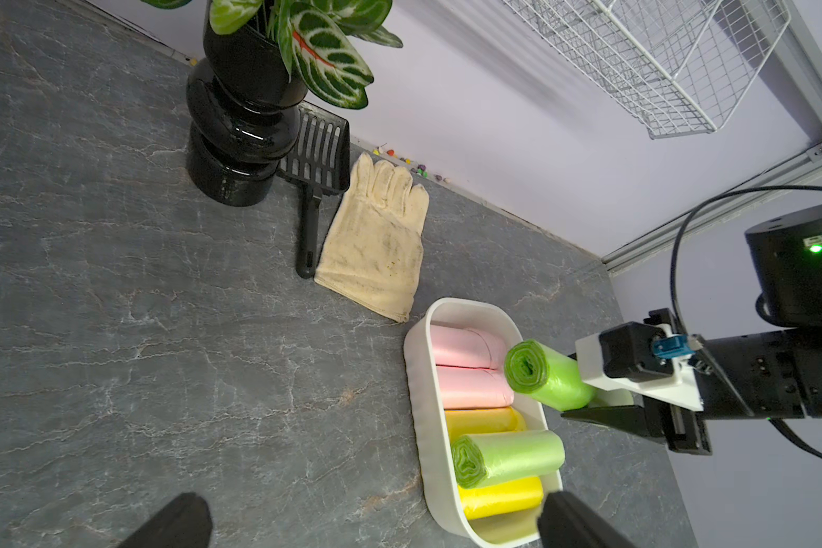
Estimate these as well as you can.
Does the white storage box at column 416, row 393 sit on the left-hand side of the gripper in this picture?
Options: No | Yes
No
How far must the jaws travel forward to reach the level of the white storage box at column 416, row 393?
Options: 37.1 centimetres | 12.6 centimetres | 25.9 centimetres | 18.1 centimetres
25.9 centimetres
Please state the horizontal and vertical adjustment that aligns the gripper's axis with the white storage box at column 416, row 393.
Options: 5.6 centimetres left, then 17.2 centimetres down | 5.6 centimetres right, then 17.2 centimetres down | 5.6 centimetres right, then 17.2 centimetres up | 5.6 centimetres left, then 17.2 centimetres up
5.6 centimetres right, then 17.2 centimetres down
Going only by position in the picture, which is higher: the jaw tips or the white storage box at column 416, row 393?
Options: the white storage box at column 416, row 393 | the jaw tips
the white storage box at column 416, row 393
